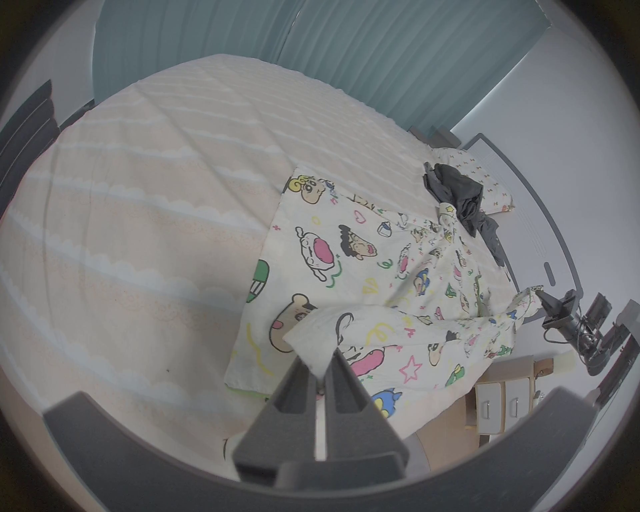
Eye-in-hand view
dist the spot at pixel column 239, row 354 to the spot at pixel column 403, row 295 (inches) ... 6.9
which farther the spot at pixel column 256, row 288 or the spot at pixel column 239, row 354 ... spot at pixel column 256, row 288
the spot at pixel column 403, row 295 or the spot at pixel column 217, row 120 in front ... spot at pixel column 403, row 295
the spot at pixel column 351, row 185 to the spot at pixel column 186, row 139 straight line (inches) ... 10.3
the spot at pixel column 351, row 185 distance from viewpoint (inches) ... 11.0
